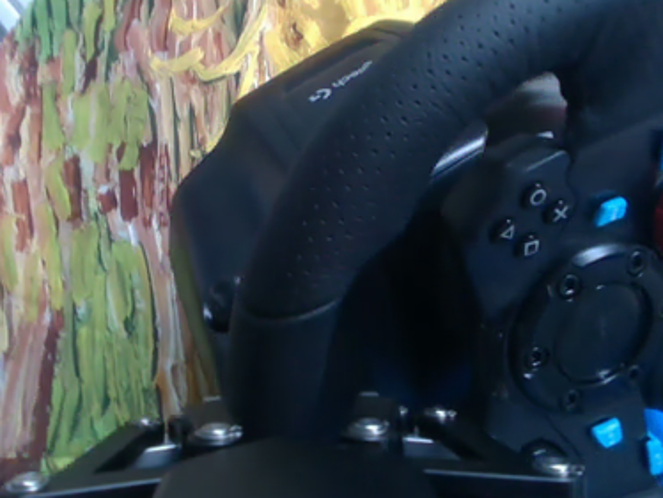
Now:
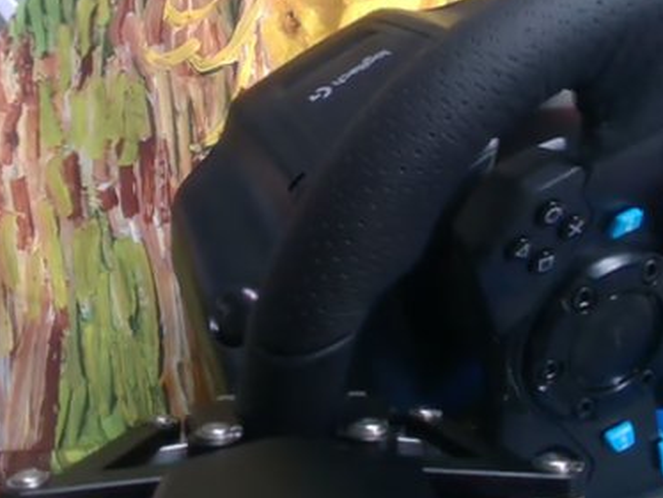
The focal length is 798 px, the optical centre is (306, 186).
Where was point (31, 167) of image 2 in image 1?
[31, 169]
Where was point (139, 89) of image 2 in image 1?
[141, 95]
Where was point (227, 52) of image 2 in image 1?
[230, 61]
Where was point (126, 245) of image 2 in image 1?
[124, 248]
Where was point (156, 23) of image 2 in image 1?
[161, 31]
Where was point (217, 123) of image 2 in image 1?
[217, 130]
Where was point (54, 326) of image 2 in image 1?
[49, 328]
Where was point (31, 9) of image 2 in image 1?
[37, 14]
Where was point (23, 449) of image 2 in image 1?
[14, 452]
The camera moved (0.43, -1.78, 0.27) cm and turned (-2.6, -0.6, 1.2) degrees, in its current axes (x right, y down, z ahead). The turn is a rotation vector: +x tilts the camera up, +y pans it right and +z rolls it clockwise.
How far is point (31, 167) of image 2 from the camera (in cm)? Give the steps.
Match in image 1: (31, 169)
Lens distortion: small
With the camera's turn undone = (31, 169) rotated by (2.6, 0.6, -1.2) degrees = (39, 139)
Shift in y = 139 - 167 = -28 px
Pixels from centre = 139 - 186 = -47 px
Depth = (focal length * move down - pixels from centre * move ahead) / shift = (798 * (-1.78) - (-47) * 0.27) / (-28) = (-1420.44 - (-12.69)) / (-28) = -1407.75 / (-28) = 50.3 cm
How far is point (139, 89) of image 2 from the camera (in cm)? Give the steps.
Match in image 1: (141, 95)
Lens distortion: small
With the camera's turn undone = (141, 95) rotated by (2.6, 0.6, -1.2) degrees = (146, 62)
Shift in y = 62 - 89 = -27 px
Pixels from centre = 62 - 186 = -124 px
Depth = (focal length * move down - pixels from centre * move ahead) / shift = (798 * (-1.78) - (-124) * 0.27) / (-27) = (-1420.44 - (-33.48)) / (-27) = -1386.96 / (-27) = 51.4 cm
